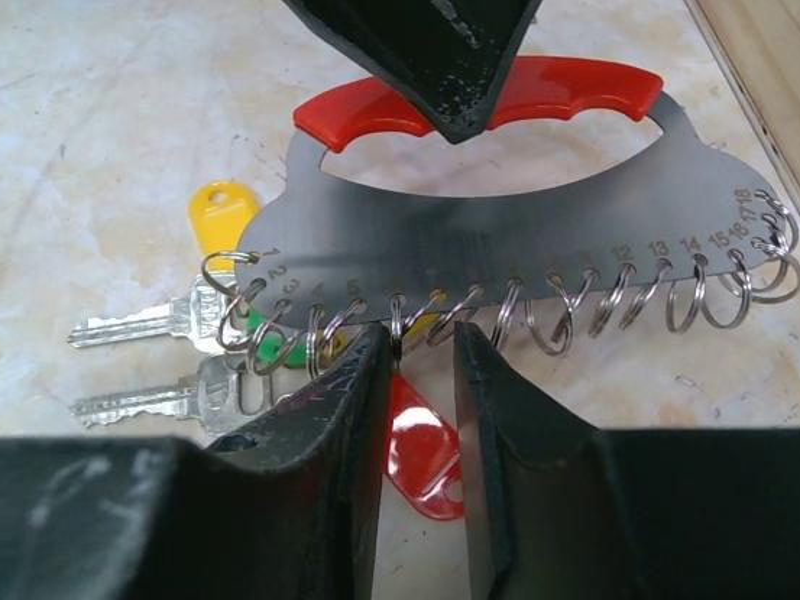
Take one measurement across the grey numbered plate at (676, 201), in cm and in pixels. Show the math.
Real size ≈ 14.8 cm
Edges: (243, 235), (766, 180)
Size in the image = sqrt((766 - 243)^2 + (235 - 180)^2) = 526 px
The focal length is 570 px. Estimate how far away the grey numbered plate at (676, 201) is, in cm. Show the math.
Depth = focal length * real size / size in the image = 570 * 14.8 / 526 = 16.0 cm
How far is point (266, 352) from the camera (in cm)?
15.8
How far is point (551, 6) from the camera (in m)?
0.28
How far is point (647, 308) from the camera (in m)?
0.20
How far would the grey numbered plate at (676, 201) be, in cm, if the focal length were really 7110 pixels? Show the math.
Depth = focal length * real size / size in the image = 7110 * 14.8 / 526 = 200.1 cm
